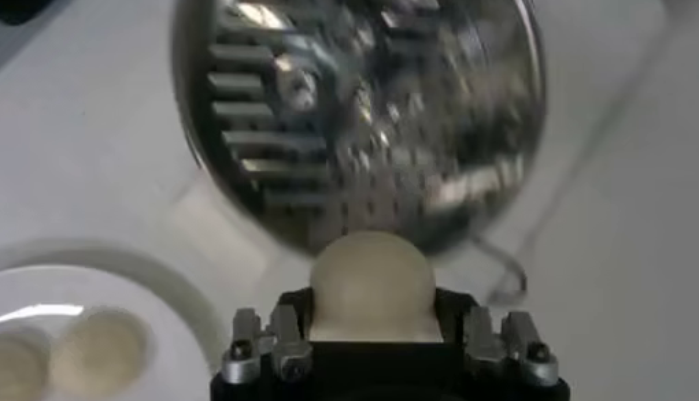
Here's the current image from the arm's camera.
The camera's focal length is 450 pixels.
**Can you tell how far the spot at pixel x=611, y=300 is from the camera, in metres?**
0.571m

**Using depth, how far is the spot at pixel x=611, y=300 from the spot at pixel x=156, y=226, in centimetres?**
55.9cm

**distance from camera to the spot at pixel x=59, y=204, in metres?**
0.453m

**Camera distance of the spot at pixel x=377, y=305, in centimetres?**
22.0cm

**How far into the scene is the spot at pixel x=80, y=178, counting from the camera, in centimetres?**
45.8cm

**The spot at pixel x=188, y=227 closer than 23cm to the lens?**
no

